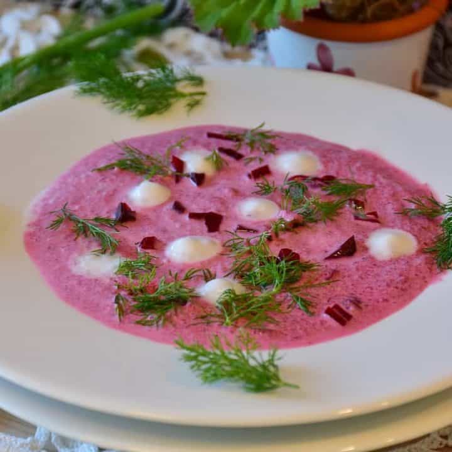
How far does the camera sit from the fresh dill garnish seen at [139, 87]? 23.6 in
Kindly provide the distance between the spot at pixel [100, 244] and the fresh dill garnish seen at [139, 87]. 5.0 in
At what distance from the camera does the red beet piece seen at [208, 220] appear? 20.2 in
